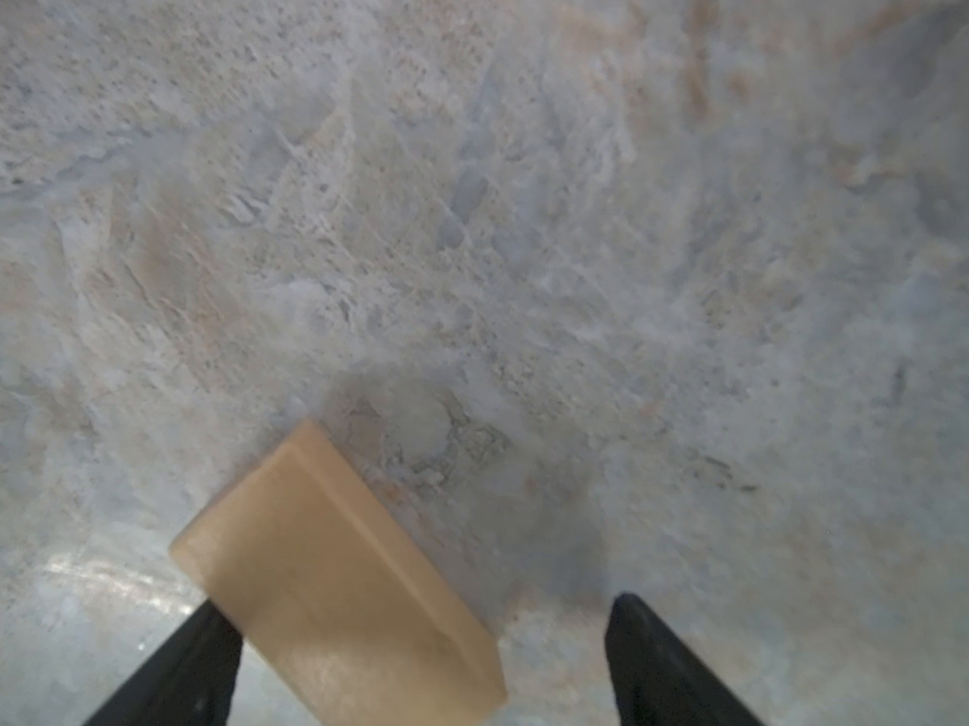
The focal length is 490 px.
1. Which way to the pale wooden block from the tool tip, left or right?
left
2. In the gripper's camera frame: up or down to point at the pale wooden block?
up
